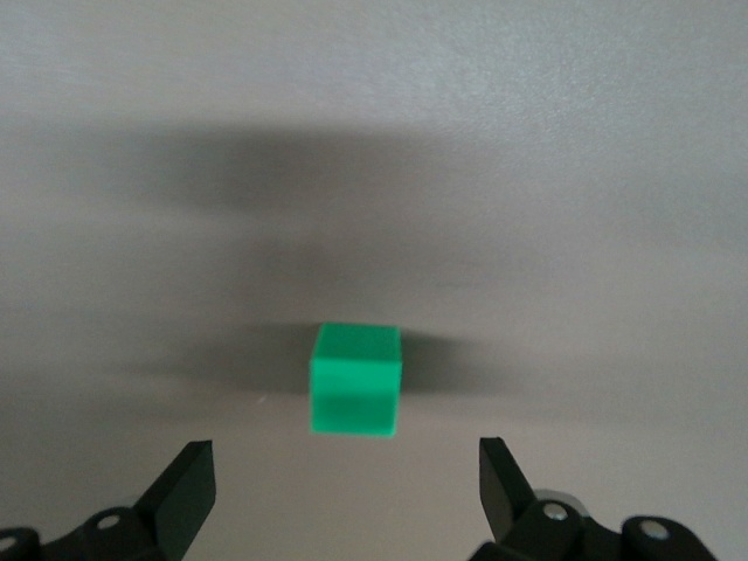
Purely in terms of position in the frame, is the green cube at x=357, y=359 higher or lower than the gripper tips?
The green cube at x=357, y=359 is higher in the frame.

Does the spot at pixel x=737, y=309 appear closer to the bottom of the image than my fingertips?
No.

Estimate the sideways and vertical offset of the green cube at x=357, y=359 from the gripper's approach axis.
The gripper should go 0.3 centimetres to the right and 2.6 centimetres up.

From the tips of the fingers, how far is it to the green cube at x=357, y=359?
It's 3.6 centimetres.

